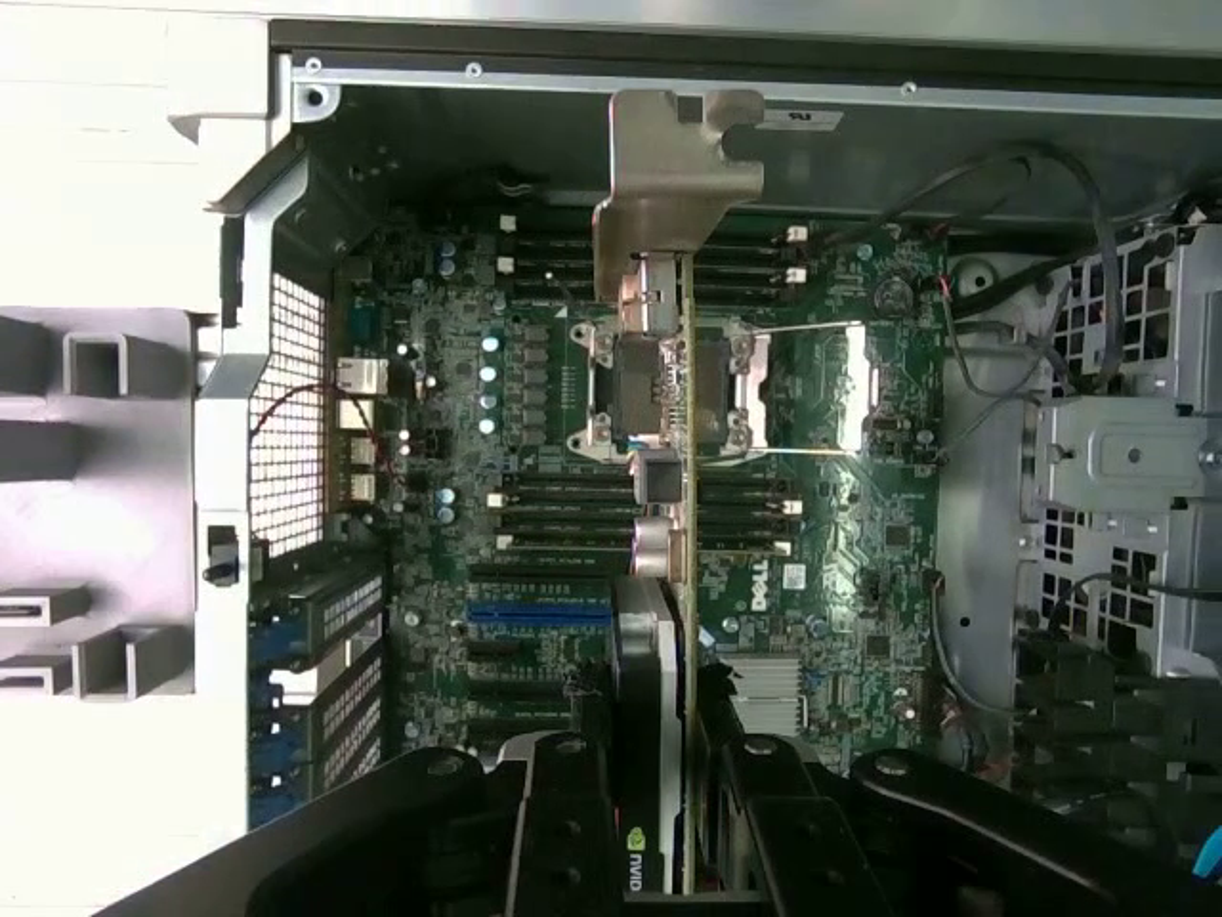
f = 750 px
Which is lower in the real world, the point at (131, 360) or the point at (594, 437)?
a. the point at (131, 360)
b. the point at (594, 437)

b. the point at (594, 437)

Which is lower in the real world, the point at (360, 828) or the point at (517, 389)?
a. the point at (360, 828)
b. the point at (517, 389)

b. the point at (517, 389)

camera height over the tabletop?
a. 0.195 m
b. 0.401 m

b. 0.401 m

